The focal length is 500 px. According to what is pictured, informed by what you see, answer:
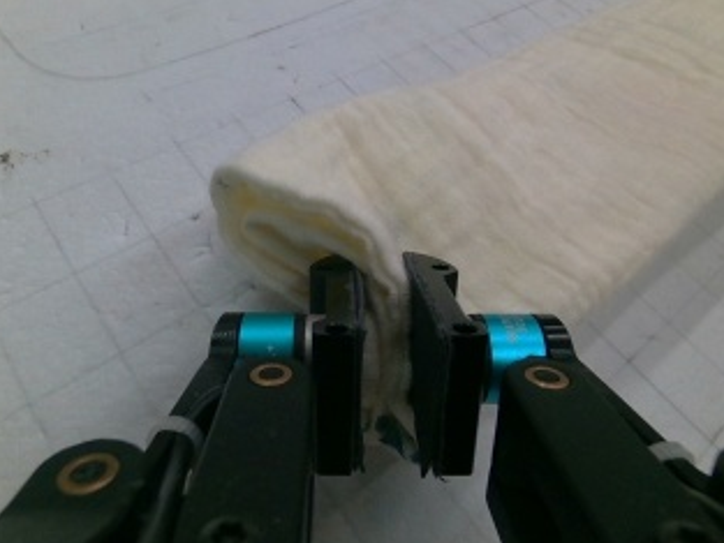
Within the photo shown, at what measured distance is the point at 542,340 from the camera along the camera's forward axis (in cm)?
8.0

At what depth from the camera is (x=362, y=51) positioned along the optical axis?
0.17 metres

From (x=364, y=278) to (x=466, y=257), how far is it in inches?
1.10

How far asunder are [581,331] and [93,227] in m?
0.12

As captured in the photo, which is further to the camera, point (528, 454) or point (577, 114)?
point (577, 114)

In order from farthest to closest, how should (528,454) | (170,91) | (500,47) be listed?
(500,47) → (170,91) → (528,454)

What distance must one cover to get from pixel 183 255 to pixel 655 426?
0.12 meters

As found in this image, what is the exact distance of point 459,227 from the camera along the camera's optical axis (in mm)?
113

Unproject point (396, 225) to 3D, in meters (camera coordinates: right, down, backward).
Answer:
(0.007, -0.010, -0.108)

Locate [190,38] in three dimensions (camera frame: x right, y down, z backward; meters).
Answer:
(-0.057, -0.077, -0.161)

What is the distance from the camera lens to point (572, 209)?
124 millimetres

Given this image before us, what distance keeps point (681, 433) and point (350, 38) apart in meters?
0.15

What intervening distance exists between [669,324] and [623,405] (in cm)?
8.0

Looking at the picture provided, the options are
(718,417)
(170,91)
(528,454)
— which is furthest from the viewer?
(170,91)

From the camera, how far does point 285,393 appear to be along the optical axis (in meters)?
0.07

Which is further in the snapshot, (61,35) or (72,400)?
(61,35)

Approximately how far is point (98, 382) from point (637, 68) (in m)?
0.20

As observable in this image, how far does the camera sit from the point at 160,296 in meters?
0.11

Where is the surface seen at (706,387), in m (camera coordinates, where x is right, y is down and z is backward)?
(0.085, 0.029, -0.129)

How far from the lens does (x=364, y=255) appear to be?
0.09m

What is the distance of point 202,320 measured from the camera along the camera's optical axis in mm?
112

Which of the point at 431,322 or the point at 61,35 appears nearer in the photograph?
the point at 431,322

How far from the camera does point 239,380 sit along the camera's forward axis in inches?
2.64
